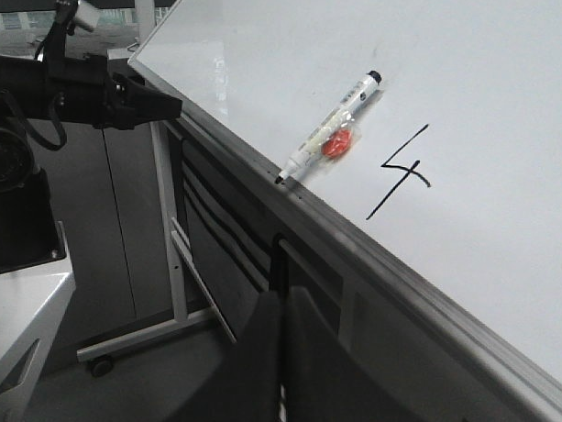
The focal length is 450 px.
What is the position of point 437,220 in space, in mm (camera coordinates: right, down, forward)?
(104, 6, 299)

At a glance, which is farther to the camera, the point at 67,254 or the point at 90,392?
the point at 90,392

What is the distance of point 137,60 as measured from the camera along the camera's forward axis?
906mm

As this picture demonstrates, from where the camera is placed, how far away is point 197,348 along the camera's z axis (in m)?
1.394

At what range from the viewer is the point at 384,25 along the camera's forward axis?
440mm

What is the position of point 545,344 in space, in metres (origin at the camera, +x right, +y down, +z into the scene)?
(0.134, 0.067, 0.228)

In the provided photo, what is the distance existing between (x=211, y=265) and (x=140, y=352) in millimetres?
690

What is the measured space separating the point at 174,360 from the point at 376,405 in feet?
4.568

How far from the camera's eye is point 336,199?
36.9 cm

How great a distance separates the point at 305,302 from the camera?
0.104m

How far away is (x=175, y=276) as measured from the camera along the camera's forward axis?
128.2 centimetres

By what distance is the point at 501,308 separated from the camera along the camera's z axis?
0.816 feet

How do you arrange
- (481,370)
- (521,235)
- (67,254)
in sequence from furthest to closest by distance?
(67,254), (521,235), (481,370)

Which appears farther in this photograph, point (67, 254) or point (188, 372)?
point (188, 372)

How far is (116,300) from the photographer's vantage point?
1258 mm

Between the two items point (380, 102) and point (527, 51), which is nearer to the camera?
point (527, 51)

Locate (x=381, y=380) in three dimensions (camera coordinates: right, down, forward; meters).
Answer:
(0.085, 0.143, 0.385)

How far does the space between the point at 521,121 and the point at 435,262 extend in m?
0.110

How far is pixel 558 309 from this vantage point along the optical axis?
0.231 meters

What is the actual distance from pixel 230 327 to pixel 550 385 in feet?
2.182

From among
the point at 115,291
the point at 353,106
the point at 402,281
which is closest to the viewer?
the point at 402,281

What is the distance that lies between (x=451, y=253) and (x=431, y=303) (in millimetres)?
34

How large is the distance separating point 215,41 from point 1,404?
1.779 feet
